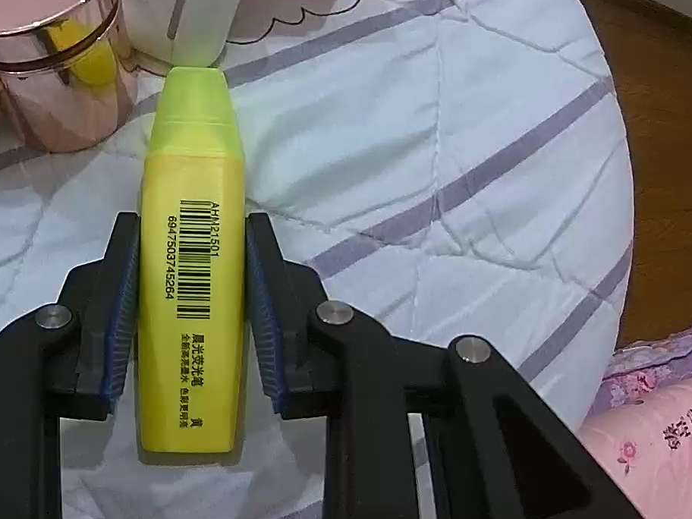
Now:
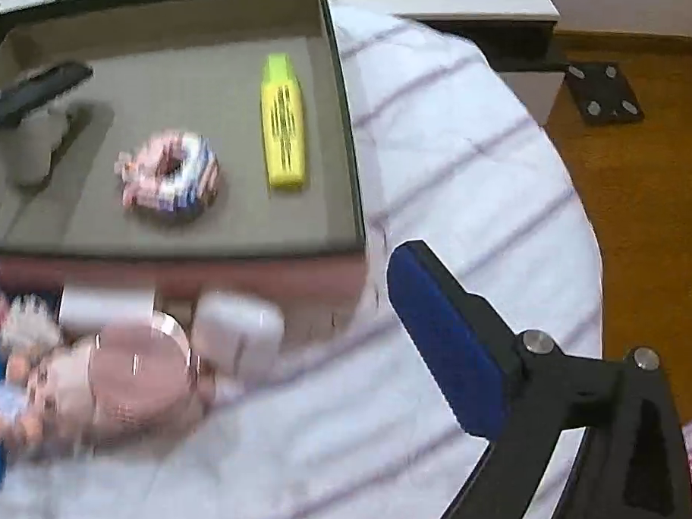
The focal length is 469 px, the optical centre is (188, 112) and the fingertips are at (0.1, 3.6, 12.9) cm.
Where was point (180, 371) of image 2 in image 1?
out of view
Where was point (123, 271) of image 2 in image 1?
out of view
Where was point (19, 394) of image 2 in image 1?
out of view
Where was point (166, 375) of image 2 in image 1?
out of view
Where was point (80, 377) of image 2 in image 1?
out of view
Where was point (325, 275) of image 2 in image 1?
out of view
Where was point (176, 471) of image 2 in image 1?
[70, 202]
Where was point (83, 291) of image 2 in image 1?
out of view
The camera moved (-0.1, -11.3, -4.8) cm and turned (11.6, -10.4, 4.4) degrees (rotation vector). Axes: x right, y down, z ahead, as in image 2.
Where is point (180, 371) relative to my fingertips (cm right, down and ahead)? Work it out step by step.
Same point in image 1: out of view, so can't triangulate
Depth ≈ 16.7 cm
Right of the camera ≈ -0.3 cm
Down from the camera ≈ 10.4 cm
Offset = (right, down, depth) − fingertips = (-0.3, 10.4, 16.7) − (0.1, 3.6, 12.9) = (-0.4, 6.8, 3.8) cm
Would closing now pinch that exact spot? no
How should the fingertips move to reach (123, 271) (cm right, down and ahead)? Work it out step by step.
Same point in image 1: out of view, so can't triangulate
Depth ≈ 21.0 cm
Right of the camera ≈ -3.1 cm
Down from the camera ≈ 7.5 cm
Offset = (right, down, depth) − fingertips = (-3.1, 7.5, 21.0) − (0.1, 3.6, 12.9) = (-3.2, 3.9, 8.1) cm
Would closing now pinch that exact spot? no
